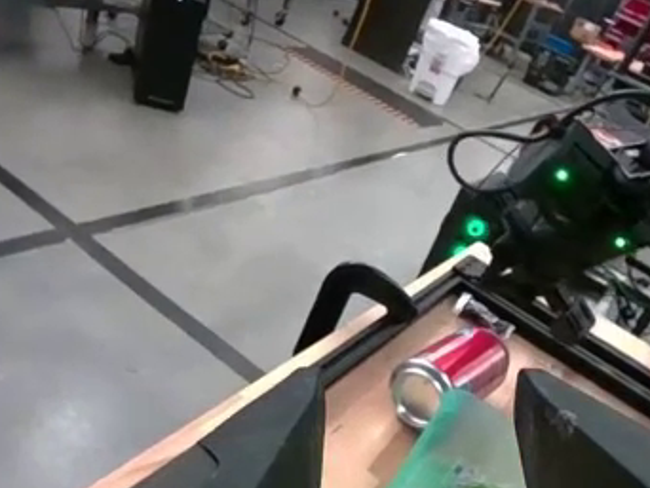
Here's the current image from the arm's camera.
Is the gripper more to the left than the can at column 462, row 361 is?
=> yes
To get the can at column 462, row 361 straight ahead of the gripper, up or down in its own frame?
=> down
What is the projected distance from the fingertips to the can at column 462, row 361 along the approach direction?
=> ~38 cm
